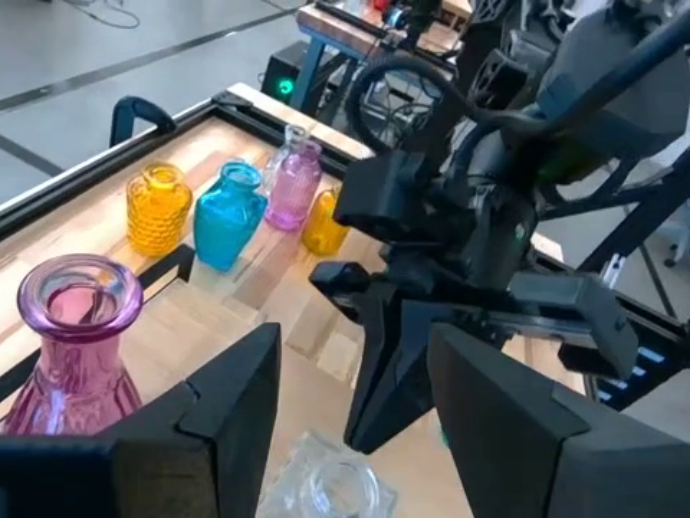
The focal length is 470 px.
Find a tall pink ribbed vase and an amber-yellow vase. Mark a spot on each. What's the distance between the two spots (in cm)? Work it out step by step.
Tall pink ribbed vase: at (298, 174), depth ≈ 64.4 cm
Amber-yellow vase: at (158, 189), depth ≈ 51.3 cm
Offset across the image ≈ 15.3 cm
Depth offset = 64.4 - 51.3 = 13.1 cm
Distance = √(offset across the image² + depth offset²) = √(15.3² + 13.1²) = 20.1 cm
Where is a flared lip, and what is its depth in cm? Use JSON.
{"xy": [65, 331], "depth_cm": 12.8}
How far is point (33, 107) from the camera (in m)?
2.17
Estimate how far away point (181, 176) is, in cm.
53.8
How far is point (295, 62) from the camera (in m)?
2.30
